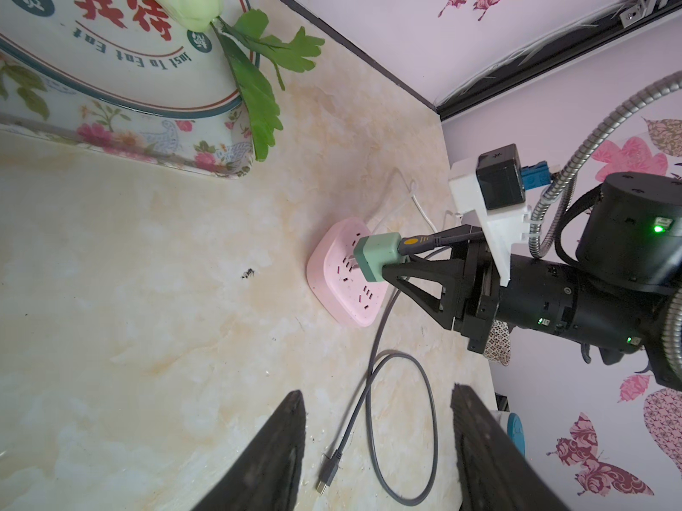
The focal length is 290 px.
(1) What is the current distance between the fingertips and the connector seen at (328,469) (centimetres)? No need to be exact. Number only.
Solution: 23
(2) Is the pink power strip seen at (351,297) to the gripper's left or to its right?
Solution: left
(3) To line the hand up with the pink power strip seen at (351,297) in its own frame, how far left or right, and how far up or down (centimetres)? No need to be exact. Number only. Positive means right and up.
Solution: [-3, -9]
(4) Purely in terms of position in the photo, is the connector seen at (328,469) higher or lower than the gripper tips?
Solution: lower
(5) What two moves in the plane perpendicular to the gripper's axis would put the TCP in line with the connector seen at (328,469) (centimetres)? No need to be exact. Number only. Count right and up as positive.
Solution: [-4, -21]
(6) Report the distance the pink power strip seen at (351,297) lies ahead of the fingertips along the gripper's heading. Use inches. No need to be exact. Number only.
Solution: 7
